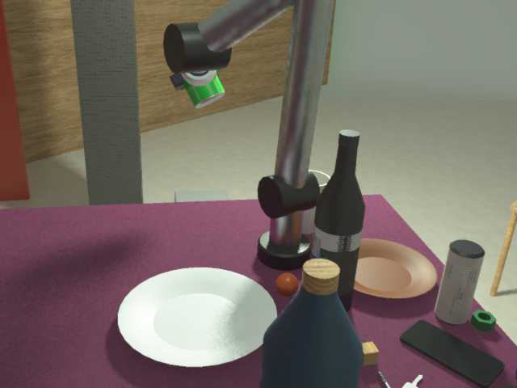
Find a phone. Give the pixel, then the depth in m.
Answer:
(453, 353), 0.814 m

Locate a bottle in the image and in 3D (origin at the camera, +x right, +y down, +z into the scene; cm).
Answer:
(341, 217), at (12.3, 3.6, 81.7)

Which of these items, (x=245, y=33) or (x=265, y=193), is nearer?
(x=245, y=33)

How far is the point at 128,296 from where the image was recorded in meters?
0.882

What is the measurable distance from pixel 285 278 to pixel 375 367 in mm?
208

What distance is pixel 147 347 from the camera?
784mm

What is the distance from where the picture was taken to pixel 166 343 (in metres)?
0.811

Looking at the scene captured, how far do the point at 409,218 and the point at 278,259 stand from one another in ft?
7.877

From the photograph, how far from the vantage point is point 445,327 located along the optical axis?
34.71 inches

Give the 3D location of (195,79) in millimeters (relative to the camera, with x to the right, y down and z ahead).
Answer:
(-117, -213, 1023)

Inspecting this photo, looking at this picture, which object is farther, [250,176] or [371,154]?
[371,154]

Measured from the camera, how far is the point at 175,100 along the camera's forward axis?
453.6 cm

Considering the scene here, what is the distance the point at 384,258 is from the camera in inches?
41.67

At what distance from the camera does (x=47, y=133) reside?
3.753m

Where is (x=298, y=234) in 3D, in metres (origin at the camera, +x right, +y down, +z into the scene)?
(0.074, 0.074, 1.009)

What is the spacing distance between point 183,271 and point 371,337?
33.6 cm

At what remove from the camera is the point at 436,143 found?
4.492 m

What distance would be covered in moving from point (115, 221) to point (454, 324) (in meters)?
0.685

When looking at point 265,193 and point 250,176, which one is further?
point 250,176
